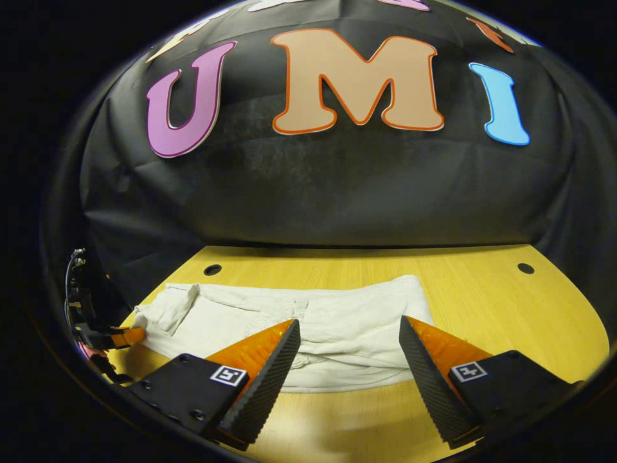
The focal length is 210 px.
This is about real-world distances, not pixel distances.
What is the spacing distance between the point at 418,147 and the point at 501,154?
237mm

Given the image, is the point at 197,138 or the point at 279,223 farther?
the point at 279,223

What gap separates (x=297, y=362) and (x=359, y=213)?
1.215 feet

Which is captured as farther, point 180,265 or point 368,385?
point 180,265

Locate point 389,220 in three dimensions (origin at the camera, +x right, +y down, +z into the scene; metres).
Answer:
(0.189, -0.029, 0.458)

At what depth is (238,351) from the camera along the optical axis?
9.8 centimetres

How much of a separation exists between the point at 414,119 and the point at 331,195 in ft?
0.885

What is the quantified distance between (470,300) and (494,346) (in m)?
0.134

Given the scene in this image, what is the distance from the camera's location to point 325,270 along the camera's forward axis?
1.614ft

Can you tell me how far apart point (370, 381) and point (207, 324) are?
1.043 ft

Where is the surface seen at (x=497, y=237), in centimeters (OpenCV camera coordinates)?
(53.3, 1.6, 40.4)

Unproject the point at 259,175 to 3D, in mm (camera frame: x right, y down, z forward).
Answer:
(-115, -143, 444)

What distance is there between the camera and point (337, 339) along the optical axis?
0.241m

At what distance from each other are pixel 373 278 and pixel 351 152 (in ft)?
1.048

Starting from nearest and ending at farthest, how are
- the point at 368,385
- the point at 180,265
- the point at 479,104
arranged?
the point at 368,385 < the point at 479,104 < the point at 180,265

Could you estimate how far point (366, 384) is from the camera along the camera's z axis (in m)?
0.197

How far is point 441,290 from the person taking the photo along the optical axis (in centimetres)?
34.9

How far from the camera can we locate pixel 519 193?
1.051ft

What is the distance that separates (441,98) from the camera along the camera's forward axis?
0.960ft

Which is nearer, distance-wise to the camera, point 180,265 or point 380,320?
point 380,320

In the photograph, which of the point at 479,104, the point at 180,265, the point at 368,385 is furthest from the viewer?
the point at 180,265

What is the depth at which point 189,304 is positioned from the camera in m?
0.392

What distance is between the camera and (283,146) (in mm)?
399
